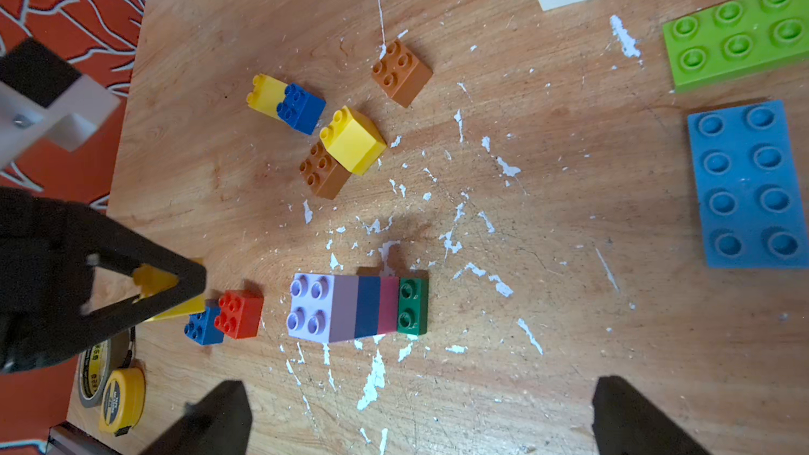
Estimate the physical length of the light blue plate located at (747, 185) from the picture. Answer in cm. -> I'd guess 6.4 centimeters.
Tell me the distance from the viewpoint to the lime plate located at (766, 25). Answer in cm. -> Looks like 15.8 centimeters.
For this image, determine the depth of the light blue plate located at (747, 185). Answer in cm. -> Approximately 15.1 centimeters.
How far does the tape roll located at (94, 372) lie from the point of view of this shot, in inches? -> 18.3 inches.
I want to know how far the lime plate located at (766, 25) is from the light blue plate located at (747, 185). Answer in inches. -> About 2.6 inches apart.
